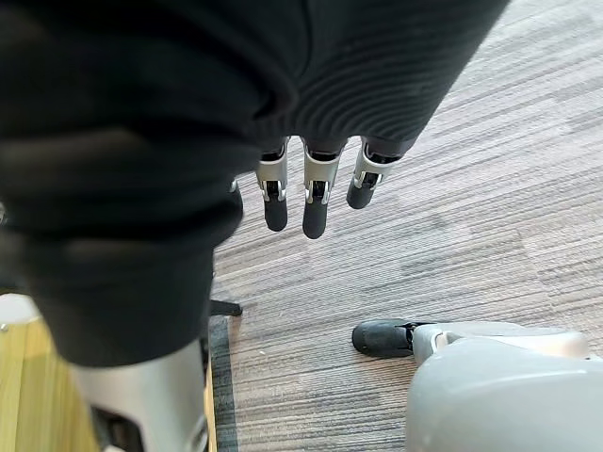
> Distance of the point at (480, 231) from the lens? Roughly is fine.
519mm
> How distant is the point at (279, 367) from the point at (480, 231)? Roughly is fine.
470mm
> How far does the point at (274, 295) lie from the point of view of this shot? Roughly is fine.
633mm
